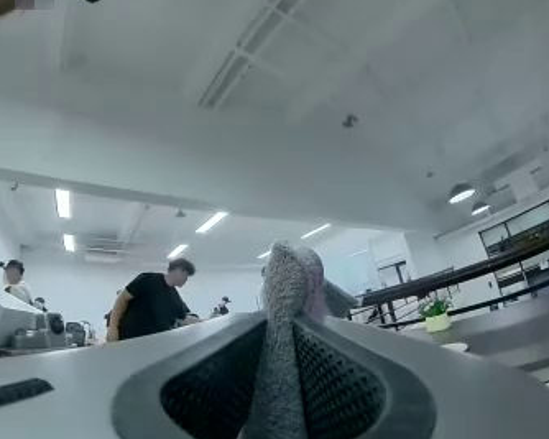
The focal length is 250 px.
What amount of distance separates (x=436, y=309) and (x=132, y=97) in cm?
323.7

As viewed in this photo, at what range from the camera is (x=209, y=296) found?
6.747 metres

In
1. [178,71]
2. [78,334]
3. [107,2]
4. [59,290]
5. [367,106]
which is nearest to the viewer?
[107,2]

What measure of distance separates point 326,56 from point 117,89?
244.9 centimetres

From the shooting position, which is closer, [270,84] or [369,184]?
[270,84]

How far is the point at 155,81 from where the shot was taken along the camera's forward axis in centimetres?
239.4

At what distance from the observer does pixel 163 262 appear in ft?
22.640

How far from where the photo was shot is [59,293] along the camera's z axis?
507.2 centimetres

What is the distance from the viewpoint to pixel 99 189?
202.5 cm

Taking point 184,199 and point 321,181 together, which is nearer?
point 184,199

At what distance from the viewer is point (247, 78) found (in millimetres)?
2708

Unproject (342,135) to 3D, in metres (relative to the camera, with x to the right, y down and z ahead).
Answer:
(1.182, -1.444, 4.050)

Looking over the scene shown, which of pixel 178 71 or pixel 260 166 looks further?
pixel 260 166

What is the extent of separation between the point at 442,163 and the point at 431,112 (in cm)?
198.1

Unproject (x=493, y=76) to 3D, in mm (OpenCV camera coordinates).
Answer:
(3692, -2321, 2908)

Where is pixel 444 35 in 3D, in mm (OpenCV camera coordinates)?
(2235, -2369, 2337)

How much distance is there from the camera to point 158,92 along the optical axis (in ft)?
8.269

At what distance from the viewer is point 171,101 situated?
259.1 centimetres

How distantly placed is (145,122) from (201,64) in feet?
2.810

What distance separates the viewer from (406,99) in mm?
3388

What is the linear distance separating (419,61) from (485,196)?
5027 mm

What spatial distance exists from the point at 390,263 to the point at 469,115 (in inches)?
152.21

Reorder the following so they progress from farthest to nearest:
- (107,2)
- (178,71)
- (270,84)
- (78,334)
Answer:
1. (78,334)
2. (270,84)
3. (178,71)
4. (107,2)
